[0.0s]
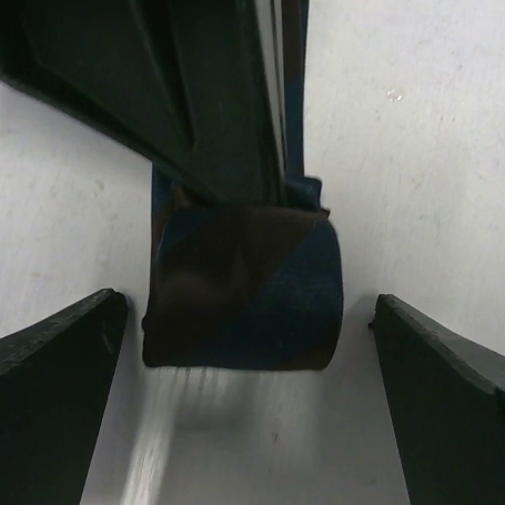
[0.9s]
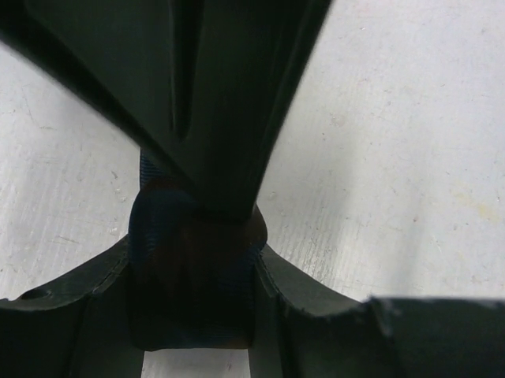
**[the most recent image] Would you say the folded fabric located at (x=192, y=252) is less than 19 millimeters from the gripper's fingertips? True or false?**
False

